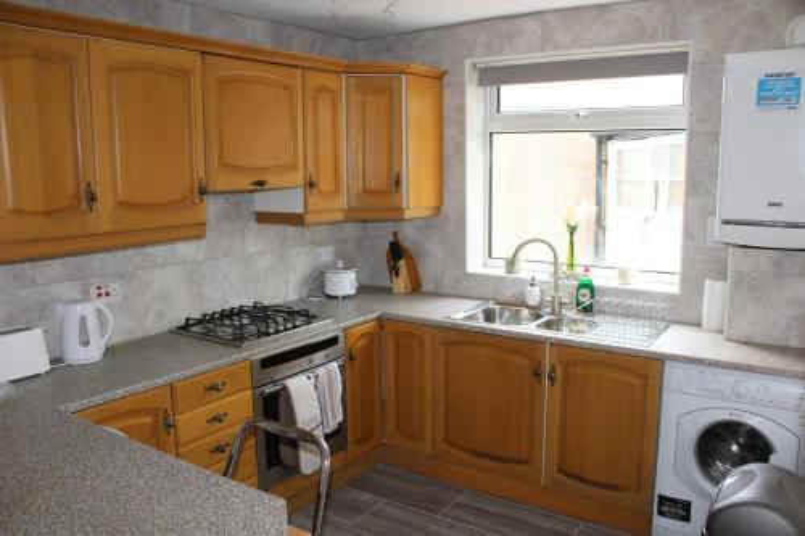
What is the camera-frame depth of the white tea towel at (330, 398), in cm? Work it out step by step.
Edge pixels: (325, 364), (335, 430)
True size across the line of sight ≈ 31.0 cm
Apparent size = √((335 - 325)² + (430 - 364)²) = 67 px
Focal length ≈ 690 px
Depth = focal length × true size / apparent size = 690 × 31.0 / 67 = 319.3 cm
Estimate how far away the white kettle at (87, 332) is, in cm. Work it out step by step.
Edge pixels: (87, 300), (87, 363)
True size across the line of sight ≈ 24.4 cm
Apparent size = 363 - 300 = 63 px
Depth = focal length × true size / apparent size = 690 × 24.4 / 63 = 267.2 cm
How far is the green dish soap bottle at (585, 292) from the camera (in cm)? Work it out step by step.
Edge pixels: (585, 266), (585, 312)
True size across the line of sight ≈ 23.3 cm
Apparent size = 312 - 266 = 46 px
Depth = focal length × true size / apparent size = 690 × 23.3 / 46 = 349.5 cm
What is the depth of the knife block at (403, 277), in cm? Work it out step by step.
Edge pixels: (400, 260), (406, 293)
True size across the line of sight ≈ 19.7 cm
Apparent size = √((406 - 400)² + (293 - 260)²) = 34 px
Depth = focal length × true size / apparent size = 690 × 19.7 / 34 = 399.8 cm
